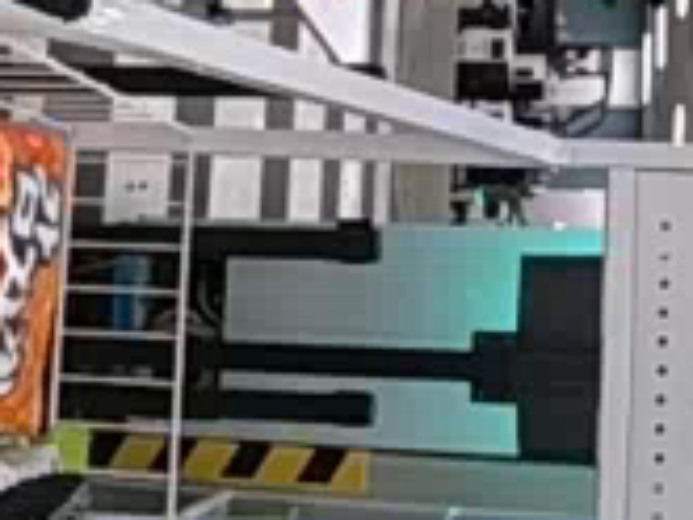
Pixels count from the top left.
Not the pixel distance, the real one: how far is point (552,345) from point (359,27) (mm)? 807 mm
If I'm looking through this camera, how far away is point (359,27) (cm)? 184.5 cm
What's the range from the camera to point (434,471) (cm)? 221.1 cm
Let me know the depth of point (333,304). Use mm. 2367 mm
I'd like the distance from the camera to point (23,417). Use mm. 509 mm
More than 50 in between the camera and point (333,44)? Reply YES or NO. YES
